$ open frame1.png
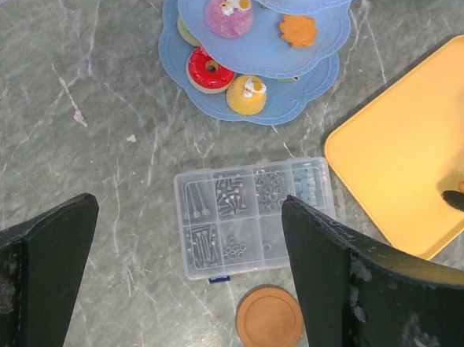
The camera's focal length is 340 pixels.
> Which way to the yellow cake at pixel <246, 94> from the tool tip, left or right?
right
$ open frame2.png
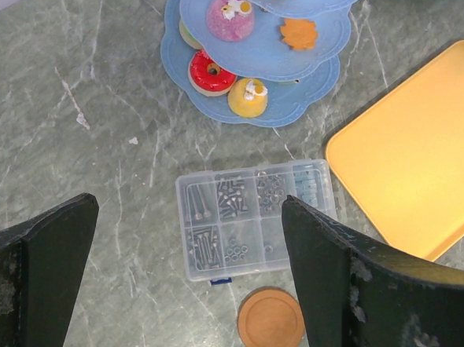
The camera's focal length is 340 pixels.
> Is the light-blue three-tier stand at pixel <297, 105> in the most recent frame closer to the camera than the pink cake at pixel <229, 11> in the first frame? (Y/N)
N
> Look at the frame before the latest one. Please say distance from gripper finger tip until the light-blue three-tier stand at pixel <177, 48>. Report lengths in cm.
38.2
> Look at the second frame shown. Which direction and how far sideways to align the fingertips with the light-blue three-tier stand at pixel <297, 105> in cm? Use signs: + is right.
14.0
